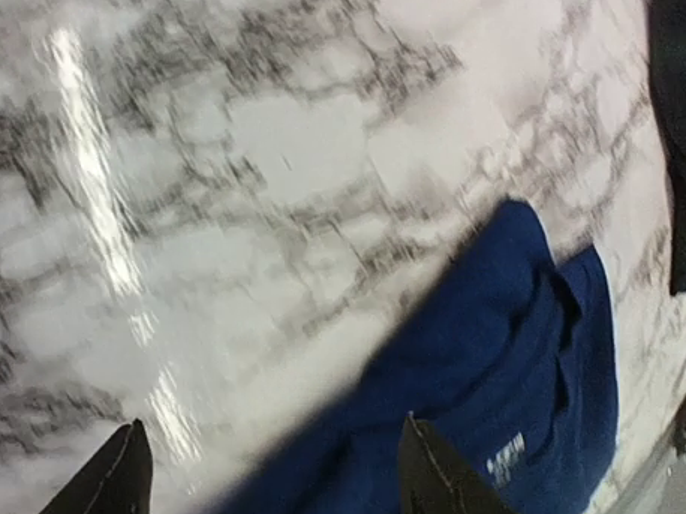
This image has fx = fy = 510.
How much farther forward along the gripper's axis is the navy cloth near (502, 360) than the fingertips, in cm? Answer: 8.7 centimeters
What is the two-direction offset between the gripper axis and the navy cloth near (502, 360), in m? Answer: Right 0.101 meters / down 0.065 meters
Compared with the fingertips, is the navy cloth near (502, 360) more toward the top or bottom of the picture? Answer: Top
